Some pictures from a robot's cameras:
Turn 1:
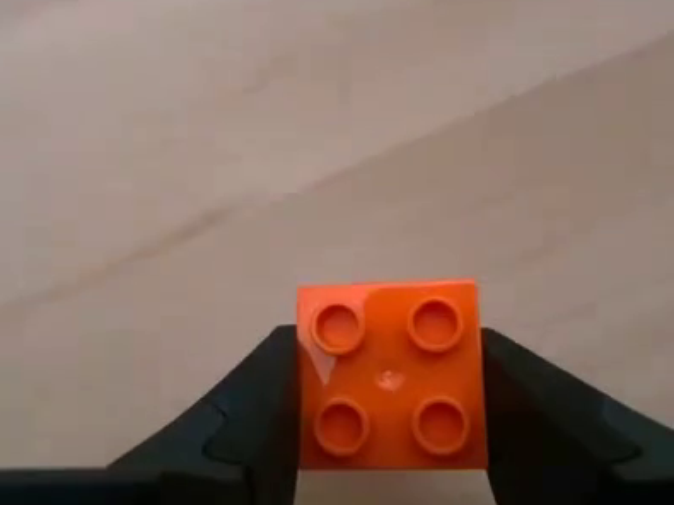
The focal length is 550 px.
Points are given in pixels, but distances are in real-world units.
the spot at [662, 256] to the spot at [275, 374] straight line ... 5 inches
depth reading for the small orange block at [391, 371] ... 4 inches
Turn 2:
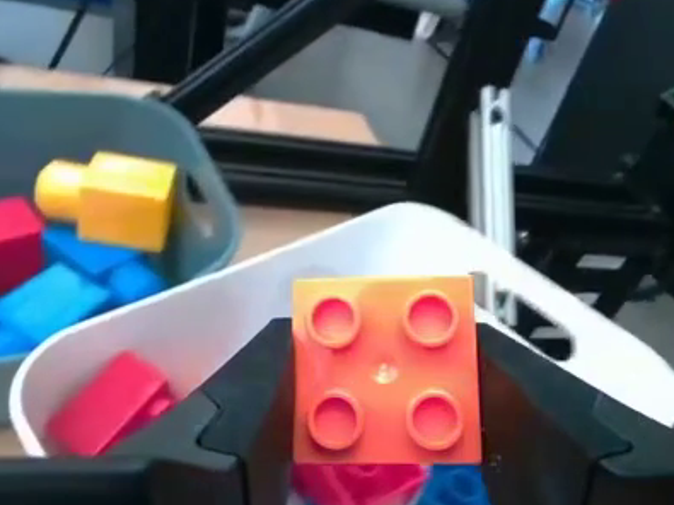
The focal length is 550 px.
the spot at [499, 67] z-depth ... 13 inches
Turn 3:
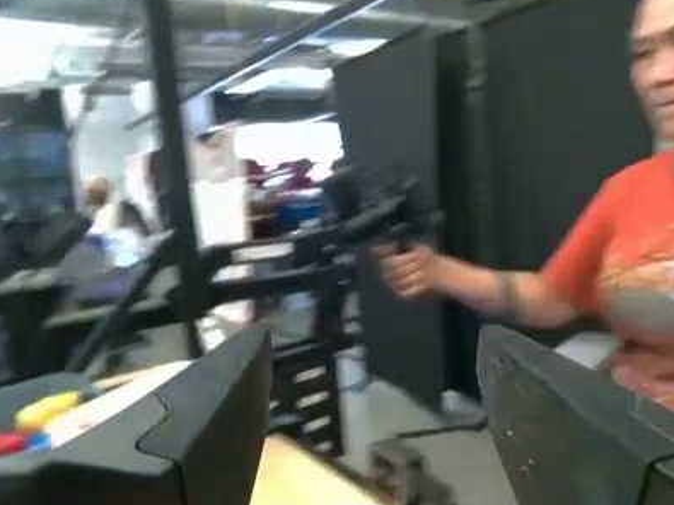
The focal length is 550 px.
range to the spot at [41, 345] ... 43 inches
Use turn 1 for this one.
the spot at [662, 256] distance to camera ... 6 inches
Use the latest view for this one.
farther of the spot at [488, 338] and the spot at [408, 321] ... The spot at [408, 321]
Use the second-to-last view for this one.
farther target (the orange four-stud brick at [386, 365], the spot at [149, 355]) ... The spot at [149, 355]
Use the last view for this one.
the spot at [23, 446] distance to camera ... 22 inches
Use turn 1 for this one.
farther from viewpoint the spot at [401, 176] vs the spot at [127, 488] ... The spot at [401, 176]
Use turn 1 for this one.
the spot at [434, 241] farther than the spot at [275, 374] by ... 3 inches
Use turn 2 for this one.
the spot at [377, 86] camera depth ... 118 inches
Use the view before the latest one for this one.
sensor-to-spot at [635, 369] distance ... 8 inches
